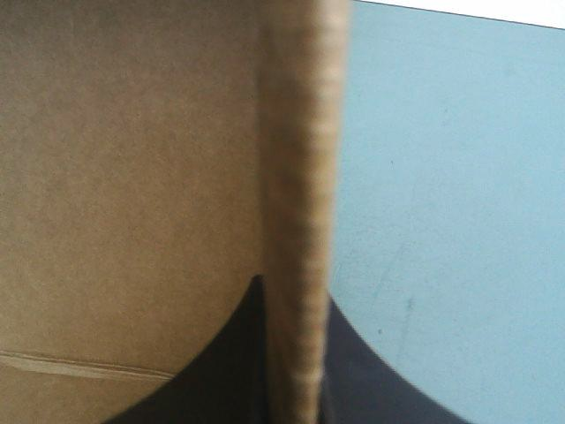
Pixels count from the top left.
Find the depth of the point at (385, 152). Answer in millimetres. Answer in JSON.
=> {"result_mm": 466}
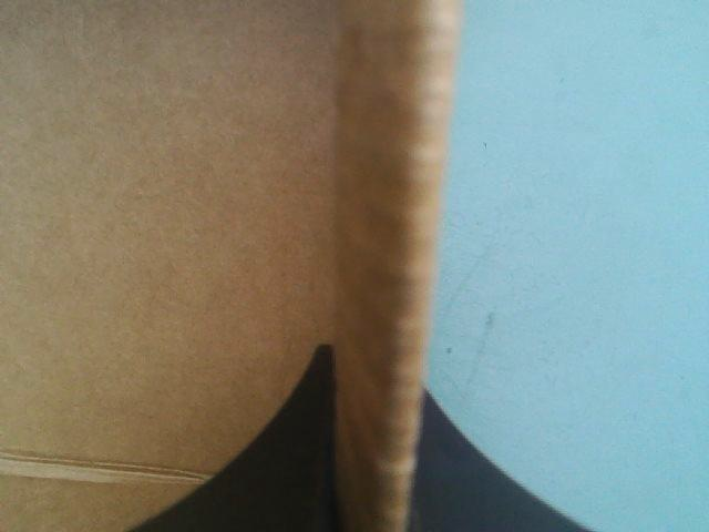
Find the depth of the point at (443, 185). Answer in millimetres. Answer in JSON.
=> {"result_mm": 439}
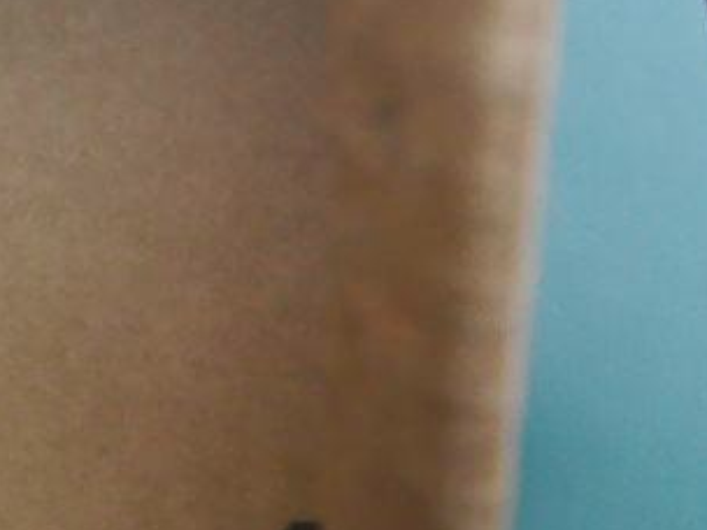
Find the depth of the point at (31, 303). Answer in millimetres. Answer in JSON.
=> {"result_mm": 165}
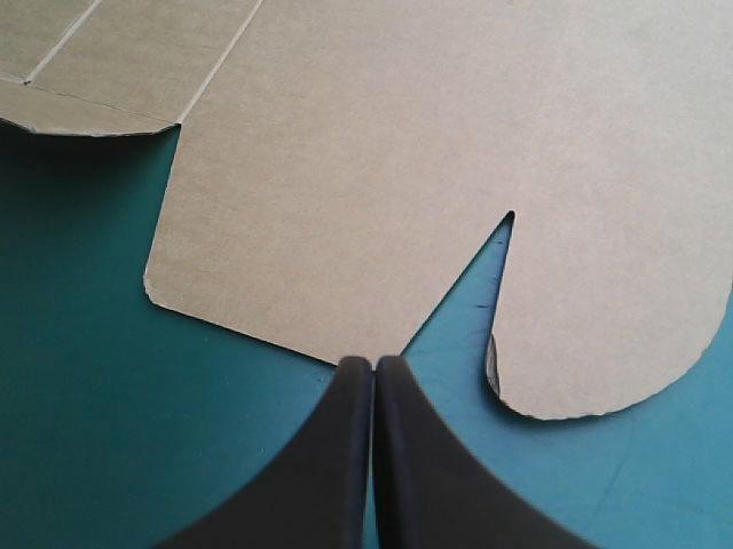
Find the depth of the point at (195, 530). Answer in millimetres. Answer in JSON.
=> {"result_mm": 61}
